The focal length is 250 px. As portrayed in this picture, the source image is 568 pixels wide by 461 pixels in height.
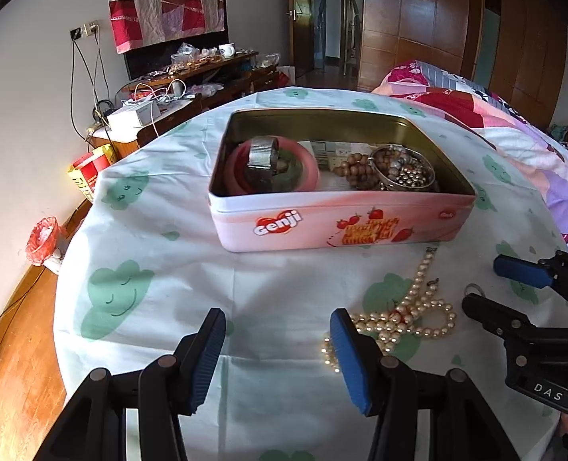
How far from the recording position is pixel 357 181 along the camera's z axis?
20.3 cm

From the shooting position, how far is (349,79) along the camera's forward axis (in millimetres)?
3109

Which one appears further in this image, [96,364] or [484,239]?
[484,239]

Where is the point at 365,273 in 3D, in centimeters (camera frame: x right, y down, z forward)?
(5.3, 2.7, 15.2)

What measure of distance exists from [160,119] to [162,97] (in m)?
0.218

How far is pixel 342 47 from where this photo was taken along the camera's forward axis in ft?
11.889

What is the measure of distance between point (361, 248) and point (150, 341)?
0.146 metres

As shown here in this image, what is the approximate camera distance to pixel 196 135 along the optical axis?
27.5 centimetres

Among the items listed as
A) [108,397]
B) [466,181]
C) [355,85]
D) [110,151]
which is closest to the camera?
[108,397]

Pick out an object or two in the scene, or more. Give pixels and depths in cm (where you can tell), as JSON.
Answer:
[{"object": "cluttered wooden sideboard", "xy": [210, 76], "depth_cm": 134.8}, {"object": "pale wall", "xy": [15, 136]}]

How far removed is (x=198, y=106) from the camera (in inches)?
43.61

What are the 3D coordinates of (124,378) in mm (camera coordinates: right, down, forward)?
(-56, 51, 60)

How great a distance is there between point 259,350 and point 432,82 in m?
1.349

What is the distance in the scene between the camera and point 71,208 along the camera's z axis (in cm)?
96.6

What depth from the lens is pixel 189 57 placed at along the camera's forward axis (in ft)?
3.357

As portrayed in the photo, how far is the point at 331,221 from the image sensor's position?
0.488 ft

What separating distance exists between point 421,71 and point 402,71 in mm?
123

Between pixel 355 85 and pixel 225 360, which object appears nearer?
pixel 225 360
